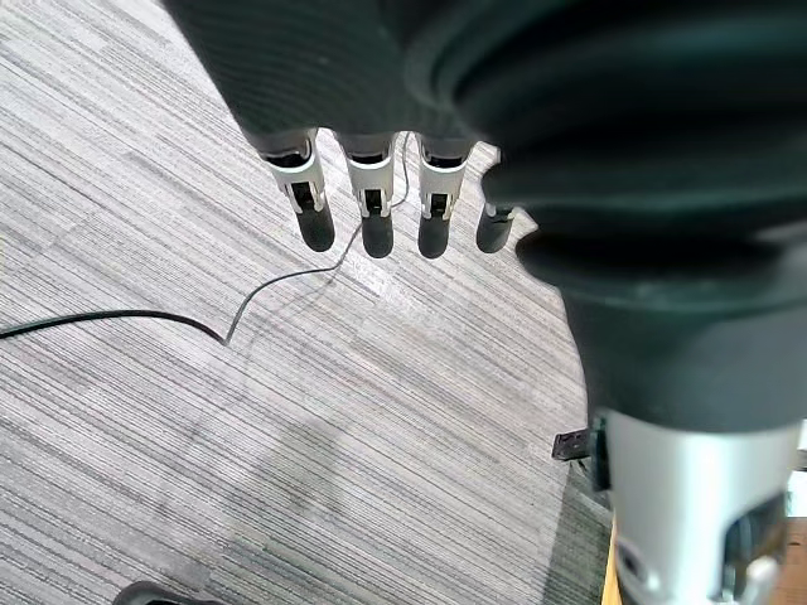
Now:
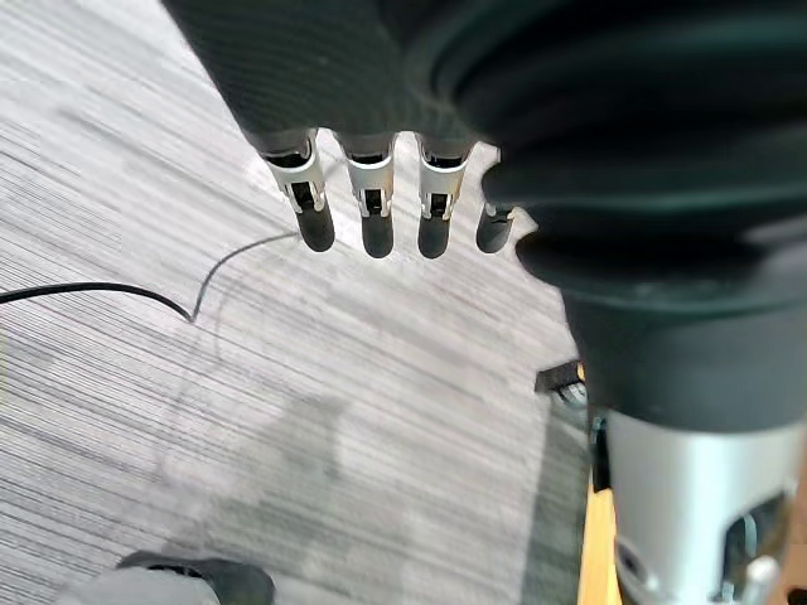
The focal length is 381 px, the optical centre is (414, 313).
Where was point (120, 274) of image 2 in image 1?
[162, 306]
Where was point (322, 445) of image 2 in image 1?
[331, 494]
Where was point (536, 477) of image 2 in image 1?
[550, 549]
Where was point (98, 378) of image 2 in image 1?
[127, 406]
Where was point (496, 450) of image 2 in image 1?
[508, 517]
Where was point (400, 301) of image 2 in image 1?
[421, 352]
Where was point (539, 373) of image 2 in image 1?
[557, 437]
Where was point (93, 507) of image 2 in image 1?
[104, 535]
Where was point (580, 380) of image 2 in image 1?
hidden
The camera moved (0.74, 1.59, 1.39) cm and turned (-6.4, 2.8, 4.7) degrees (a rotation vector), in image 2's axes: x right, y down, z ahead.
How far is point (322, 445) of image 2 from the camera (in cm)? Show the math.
Same point in image 1: (331, 494)
Lens distortion: small
Corrected for the turn = (331, 494) rotated by (6.4, -2.8, -4.7) degrees = (329, 452)
Disparity in x = 329 - 322 = 7 px, too small to triangulate
Depth by eye ~ 58.1 cm
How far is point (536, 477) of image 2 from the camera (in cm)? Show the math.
Same point in image 1: (550, 549)
Lens distortion: small
Corrected for the turn = (550, 549) rotated by (6.4, -2.8, -4.7) degrees = (538, 480)
Disparity in y = 480 - 477 = 3 px, too small to triangulate
Depth by eye ~ 70.2 cm
